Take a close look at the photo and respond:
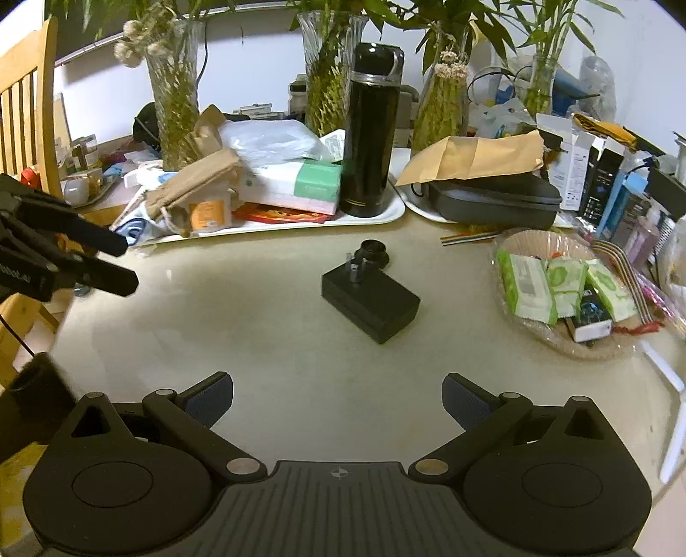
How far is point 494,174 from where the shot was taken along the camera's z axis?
0.325 m

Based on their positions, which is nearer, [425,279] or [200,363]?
[200,363]

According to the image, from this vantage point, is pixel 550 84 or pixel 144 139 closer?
pixel 550 84

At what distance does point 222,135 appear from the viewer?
46.4cm

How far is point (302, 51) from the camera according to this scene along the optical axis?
770 millimetres

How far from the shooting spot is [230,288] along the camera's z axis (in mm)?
337

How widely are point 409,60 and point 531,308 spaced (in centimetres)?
90.8

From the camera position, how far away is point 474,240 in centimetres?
42.5

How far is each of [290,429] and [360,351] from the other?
0.314 feet

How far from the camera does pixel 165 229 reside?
36.1 centimetres

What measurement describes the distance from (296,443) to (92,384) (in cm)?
20.8

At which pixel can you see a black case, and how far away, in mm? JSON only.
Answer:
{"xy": [497, 197], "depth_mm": 376}

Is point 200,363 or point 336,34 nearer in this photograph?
point 200,363

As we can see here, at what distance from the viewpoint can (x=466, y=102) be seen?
1.575ft

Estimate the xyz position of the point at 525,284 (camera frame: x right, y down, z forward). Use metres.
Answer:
(0.199, -0.014, 0.304)

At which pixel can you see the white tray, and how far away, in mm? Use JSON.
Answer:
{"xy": [386, 212], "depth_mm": 451}

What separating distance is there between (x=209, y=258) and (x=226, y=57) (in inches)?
32.68

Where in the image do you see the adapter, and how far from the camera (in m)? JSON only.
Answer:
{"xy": [371, 302], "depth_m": 0.291}

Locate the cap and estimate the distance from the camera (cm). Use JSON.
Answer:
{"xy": [374, 251], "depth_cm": 35.7}

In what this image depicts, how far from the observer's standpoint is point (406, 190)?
48.3 cm

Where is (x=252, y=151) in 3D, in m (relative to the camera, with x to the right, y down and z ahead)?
(-0.127, -0.211, 0.420)

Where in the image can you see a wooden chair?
[26,107]

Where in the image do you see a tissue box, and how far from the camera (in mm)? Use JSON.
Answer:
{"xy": [315, 182], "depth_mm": 395}
